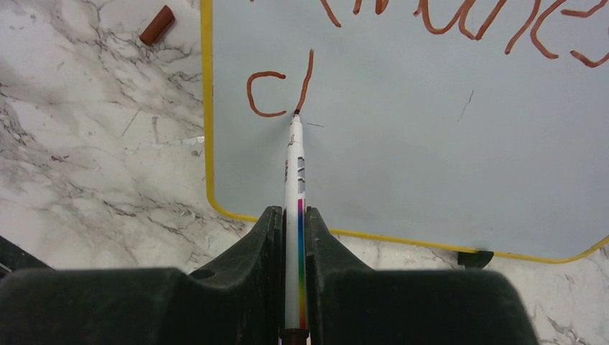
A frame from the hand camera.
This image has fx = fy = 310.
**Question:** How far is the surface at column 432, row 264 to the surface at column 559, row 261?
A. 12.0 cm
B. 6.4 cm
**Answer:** A. 12.0 cm

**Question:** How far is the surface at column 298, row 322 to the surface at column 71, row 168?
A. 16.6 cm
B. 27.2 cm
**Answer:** B. 27.2 cm

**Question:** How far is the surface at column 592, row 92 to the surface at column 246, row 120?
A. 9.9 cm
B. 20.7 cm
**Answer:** B. 20.7 cm

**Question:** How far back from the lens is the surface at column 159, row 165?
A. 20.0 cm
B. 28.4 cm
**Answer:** B. 28.4 cm

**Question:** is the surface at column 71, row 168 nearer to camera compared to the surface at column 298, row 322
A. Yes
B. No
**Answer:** B. No

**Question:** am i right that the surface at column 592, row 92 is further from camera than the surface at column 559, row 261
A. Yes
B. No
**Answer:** B. No

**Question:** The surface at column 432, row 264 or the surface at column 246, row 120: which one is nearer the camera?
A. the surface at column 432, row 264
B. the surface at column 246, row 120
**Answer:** B. the surface at column 246, row 120

